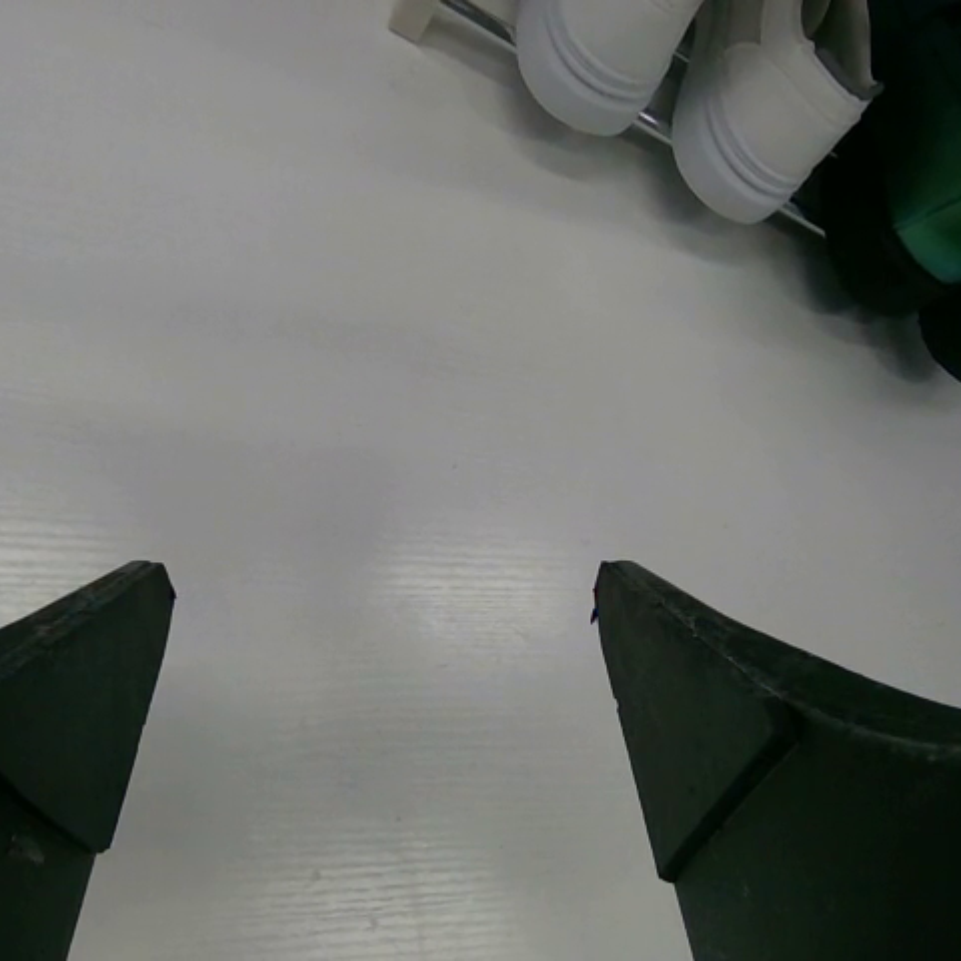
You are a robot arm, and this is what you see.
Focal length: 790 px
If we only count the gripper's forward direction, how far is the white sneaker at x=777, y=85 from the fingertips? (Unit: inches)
~11 inches
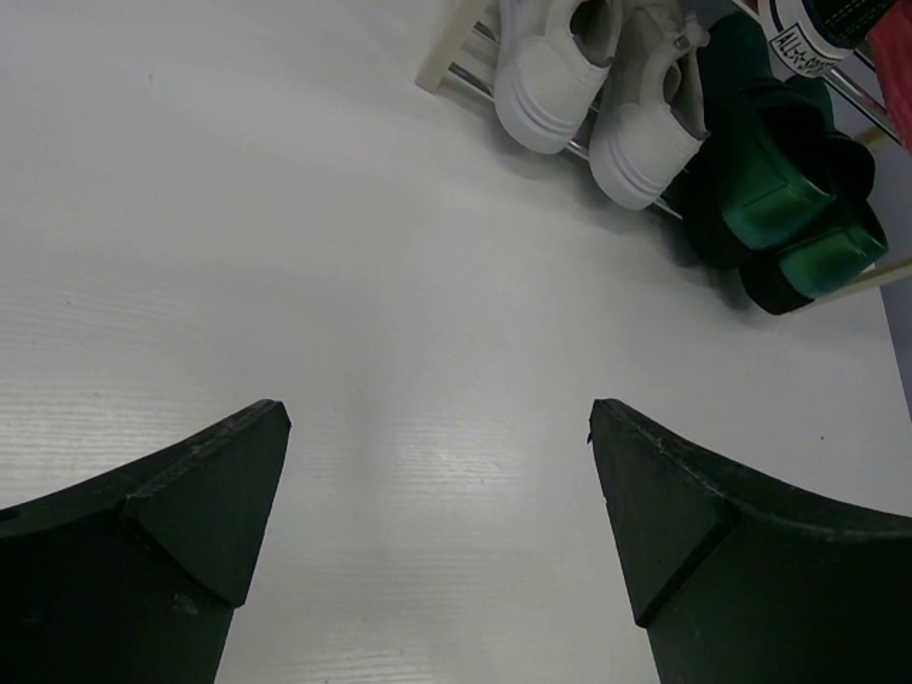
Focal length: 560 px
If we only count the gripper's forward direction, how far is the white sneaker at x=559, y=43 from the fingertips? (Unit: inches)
~13 inches
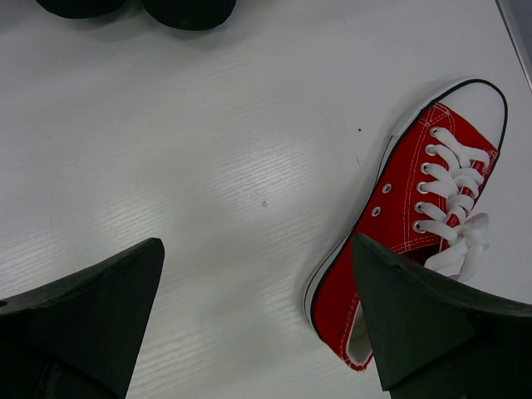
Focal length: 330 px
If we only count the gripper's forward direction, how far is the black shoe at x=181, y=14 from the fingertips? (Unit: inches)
~6 inches
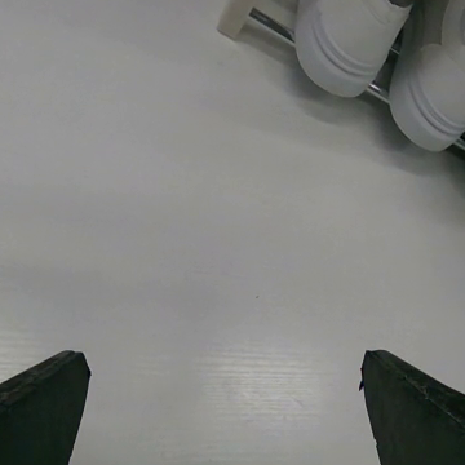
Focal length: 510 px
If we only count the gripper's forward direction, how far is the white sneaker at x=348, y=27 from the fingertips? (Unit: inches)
~12 inches
